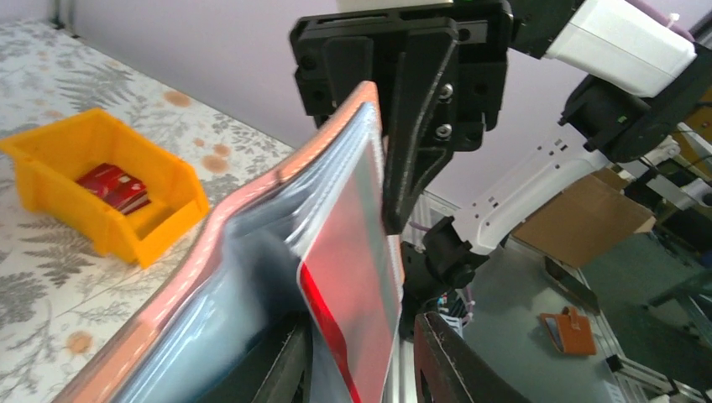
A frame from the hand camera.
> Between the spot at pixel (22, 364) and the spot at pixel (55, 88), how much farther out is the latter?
about 22.8 cm
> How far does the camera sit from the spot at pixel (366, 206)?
about 10.7 cm
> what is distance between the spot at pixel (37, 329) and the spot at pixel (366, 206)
about 39.1 cm
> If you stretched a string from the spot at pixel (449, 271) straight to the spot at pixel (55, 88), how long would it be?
about 64.2 cm
